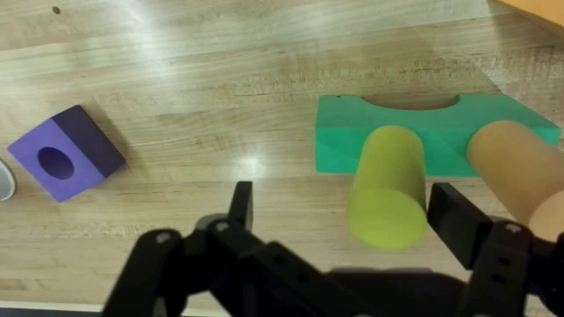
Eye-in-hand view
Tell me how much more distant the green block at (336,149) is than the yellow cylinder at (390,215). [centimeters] 7.3 centimeters
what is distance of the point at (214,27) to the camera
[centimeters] 27.4 centimeters
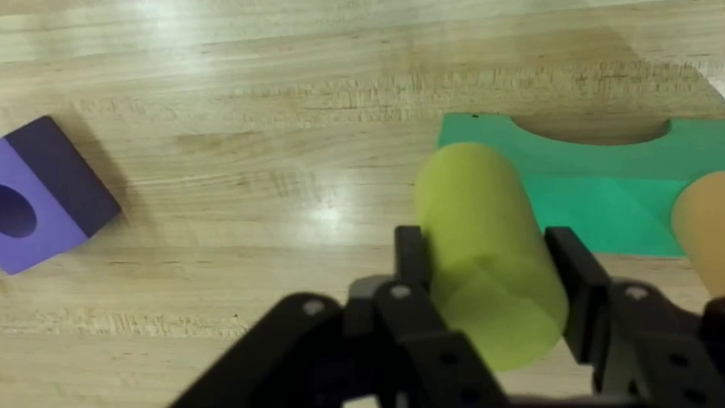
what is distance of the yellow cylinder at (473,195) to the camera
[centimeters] 16.5 centimeters
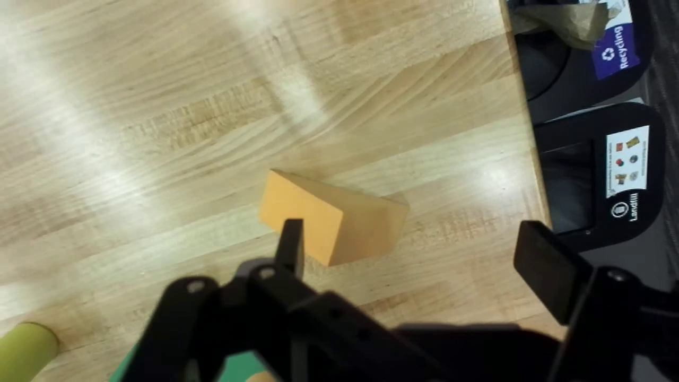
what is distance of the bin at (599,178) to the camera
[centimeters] 73.5 centimeters
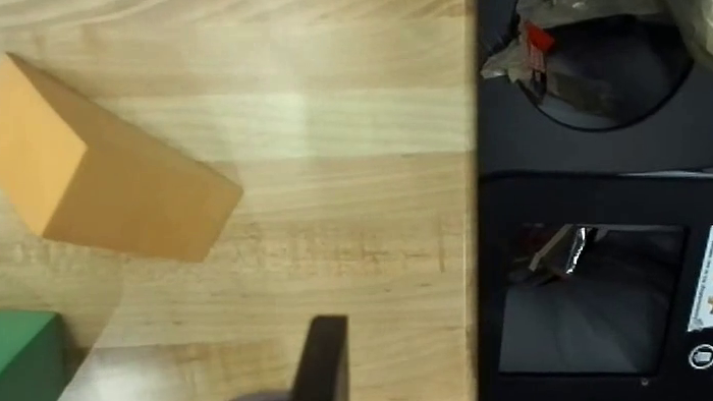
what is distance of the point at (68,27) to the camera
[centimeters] 29.8 centimeters
